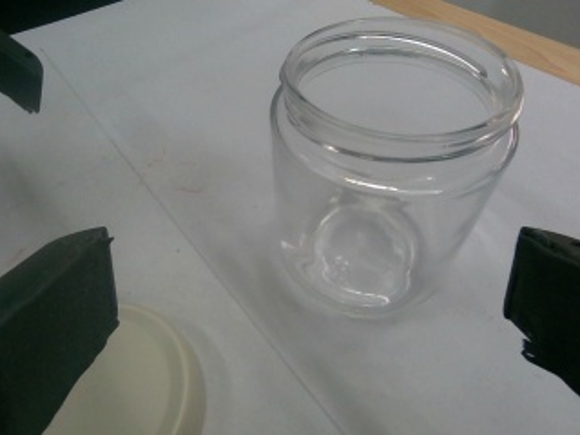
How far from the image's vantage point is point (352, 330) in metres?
0.183

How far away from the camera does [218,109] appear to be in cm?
29.5

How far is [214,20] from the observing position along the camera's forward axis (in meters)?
0.387

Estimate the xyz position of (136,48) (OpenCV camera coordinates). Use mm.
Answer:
(-142, -157, 357)

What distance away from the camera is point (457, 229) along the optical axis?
0.718ft

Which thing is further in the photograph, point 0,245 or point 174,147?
point 174,147

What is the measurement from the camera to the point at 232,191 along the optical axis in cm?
24.1

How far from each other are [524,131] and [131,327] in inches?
10.64

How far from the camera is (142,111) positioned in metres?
0.295

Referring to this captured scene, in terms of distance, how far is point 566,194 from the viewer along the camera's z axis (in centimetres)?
23.4

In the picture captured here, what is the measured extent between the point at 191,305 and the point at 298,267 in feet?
0.187

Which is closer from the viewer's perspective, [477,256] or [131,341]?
[131,341]

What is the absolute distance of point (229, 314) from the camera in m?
0.189

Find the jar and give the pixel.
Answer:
[392, 154]

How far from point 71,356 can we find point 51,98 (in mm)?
309

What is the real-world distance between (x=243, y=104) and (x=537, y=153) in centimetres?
20.2

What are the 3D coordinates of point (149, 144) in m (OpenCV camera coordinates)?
(-0.098, -0.051, 0.270)

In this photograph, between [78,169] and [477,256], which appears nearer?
[477,256]
